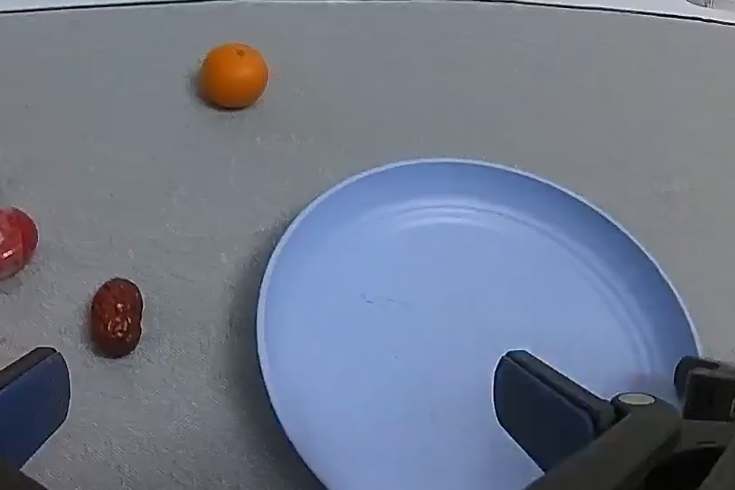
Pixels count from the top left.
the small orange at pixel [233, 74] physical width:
4.0 cm.
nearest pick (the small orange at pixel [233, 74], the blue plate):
The blue plate.
